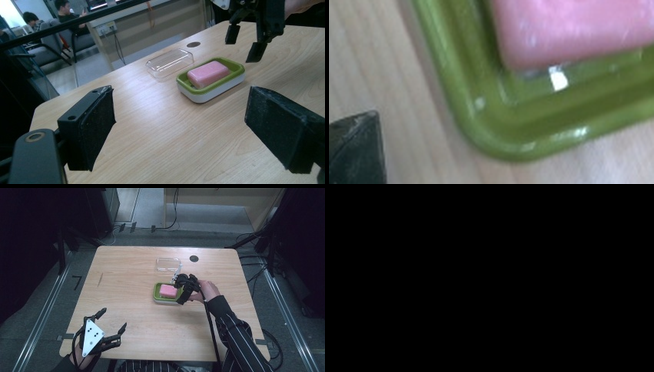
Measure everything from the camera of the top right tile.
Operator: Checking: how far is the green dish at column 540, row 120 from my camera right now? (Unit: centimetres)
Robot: 12.4 centimetres
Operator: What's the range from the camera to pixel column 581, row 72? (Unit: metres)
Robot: 0.137 metres
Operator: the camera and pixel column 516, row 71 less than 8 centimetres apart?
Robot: no
